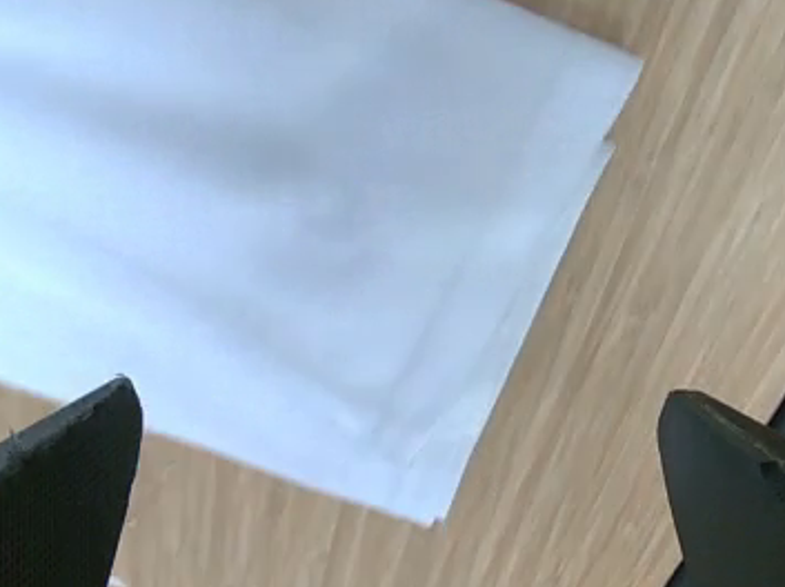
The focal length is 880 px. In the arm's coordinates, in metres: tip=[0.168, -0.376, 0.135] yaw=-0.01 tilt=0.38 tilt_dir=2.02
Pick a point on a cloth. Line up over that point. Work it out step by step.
Cloth: pixel (72, 114)
Going straight down, the gripper lands at: (482, 149)
Gap right in the picture ≈ -0.125 m
Gap up in the picture ≈ 0.003 m
Picture right, in the arm's axes = (cos(yaw), sin(yaw)) = (cos(-0.01), sin(-0.01)) = (1.000, -0.010)
Picture up, in the arm's axes = (-sin(yaw), cos(yaw)) = (0.010, 1.000)
Move = gap right × picture right + gap up × picture up = -0.125 × (1.000, -0.010) + 0.003 × (0.010, 1.000) = (-0.125, 0.004) m
Goal = tip + move = (0.168, -0.376) + (-0.125, 0.004) = (0.043, -0.372) m
Length of the move = √((-0.125)² + 0.004²) = 0.125 m
Lined up before the move (within 0.02 m)? 0.125 ≥ 0.02, so no
